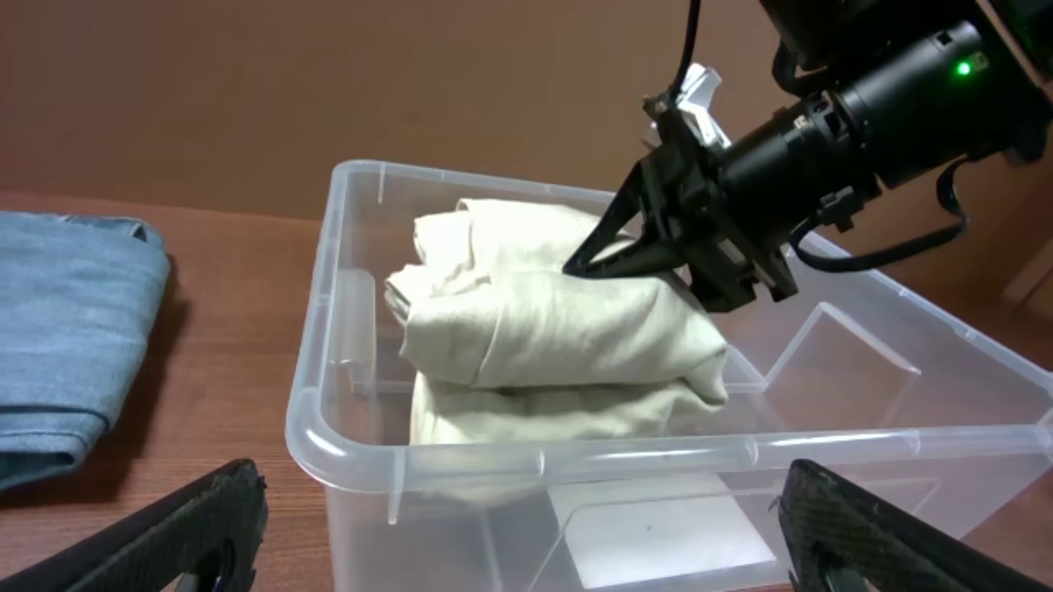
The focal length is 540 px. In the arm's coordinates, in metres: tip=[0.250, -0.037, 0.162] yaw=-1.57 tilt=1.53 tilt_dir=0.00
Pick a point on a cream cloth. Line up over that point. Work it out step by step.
Cream cloth: pixel (514, 326)
Spot straight below the gripper: below the picture
Error right in the picture ≈ 0.004 m
Error up in the picture ≈ 0.130 m
Picture right, in the arm's axes = (cos(yaw), sin(yaw)) = (cos(-1.57), sin(-1.57)) = (0.001, -1.000)
Picture up, in the arm's axes = (-sin(yaw), cos(yaw)) = (1.000, 0.001)
Move = error right * picture right + error up * picture up = 0.004 * (0.001, -1.000) + 0.130 * (1.000, 0.001) = (0.130, -0.004) m
Target = tip + move = (0.250, -0.037) + (0.130, -0.004) = (0.380, -0.041) m
Length of the move = sqrt(0.130^2 + (-0.004)^2) = 0.130 m
Already lined up (within 0.02 m)? 0.130 >= 0.02, so no
